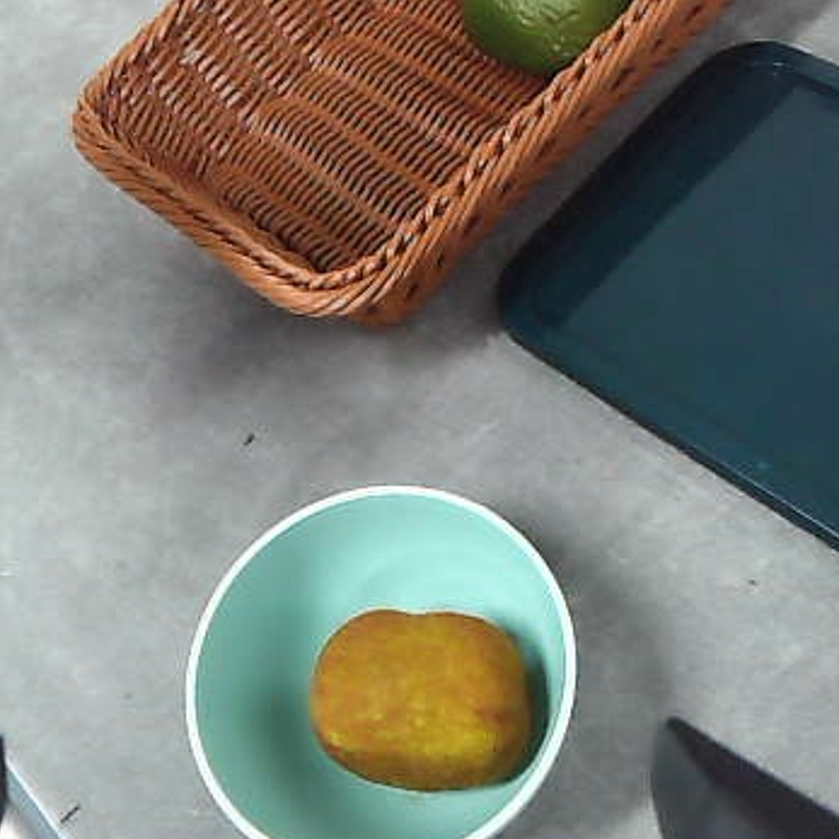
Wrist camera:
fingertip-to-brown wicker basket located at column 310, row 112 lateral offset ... 8 millimeters to the left.
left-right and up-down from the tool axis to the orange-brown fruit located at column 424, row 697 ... 28 millimeters to the right, 101 millimeters down.
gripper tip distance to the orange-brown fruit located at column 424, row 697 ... 206 millimeters.
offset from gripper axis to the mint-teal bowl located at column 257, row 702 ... 24 millimeters to the left, 123 millimeters down.
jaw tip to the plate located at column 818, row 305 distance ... 329 millimeters.
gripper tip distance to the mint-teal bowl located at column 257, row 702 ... 245 millimeters.
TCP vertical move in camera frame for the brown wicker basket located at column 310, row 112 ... Up.
